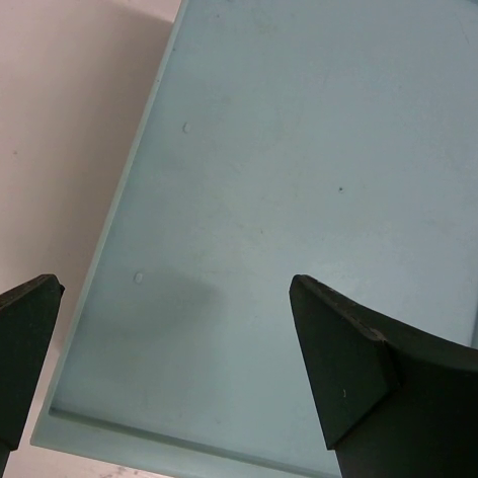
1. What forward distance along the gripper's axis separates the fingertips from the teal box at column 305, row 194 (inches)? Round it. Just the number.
3
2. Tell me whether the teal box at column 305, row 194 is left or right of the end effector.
right
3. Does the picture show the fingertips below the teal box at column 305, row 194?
yes
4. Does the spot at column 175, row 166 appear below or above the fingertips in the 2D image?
above
